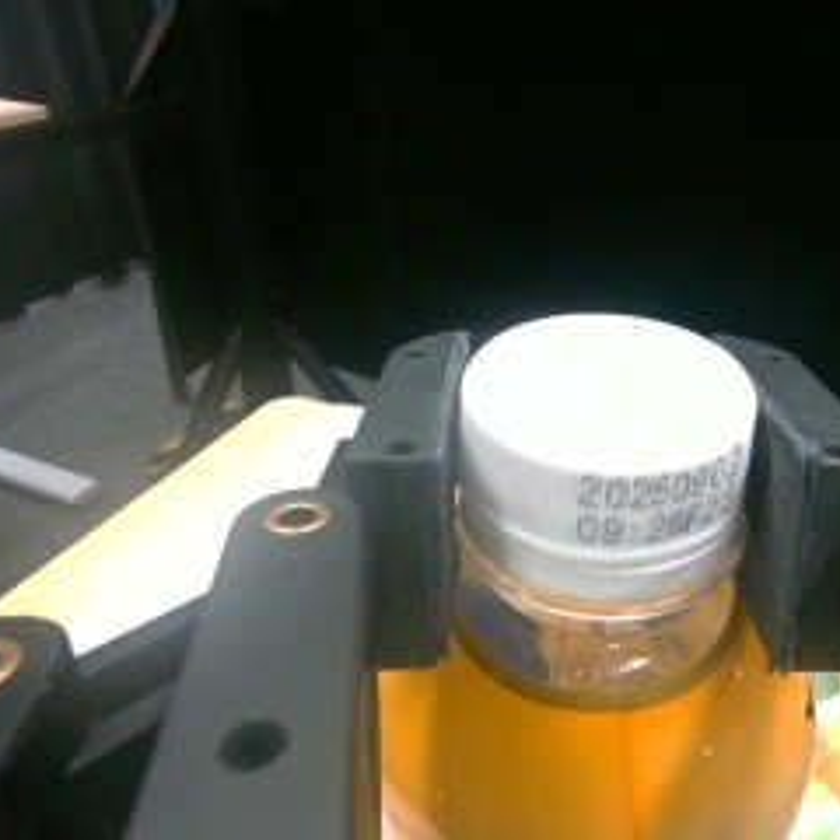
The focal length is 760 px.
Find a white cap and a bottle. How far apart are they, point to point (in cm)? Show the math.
White cap: pixel (610, 404), depth ≈ 8.8 cm
Bottle: pixel (603, 722), depth ≈ 8.8 cm
Gap in the image plane ≈ 3.7 cm
Depth gap = 8.8 − 8.8 = 0.0 cm
Straight-line distance = √(gap in the image plane² + depth gap²) = √(3.7² + 0.0²) = 3.7 cm
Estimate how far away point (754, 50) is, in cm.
96.4
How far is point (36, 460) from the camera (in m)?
1.635
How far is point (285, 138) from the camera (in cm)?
142.9
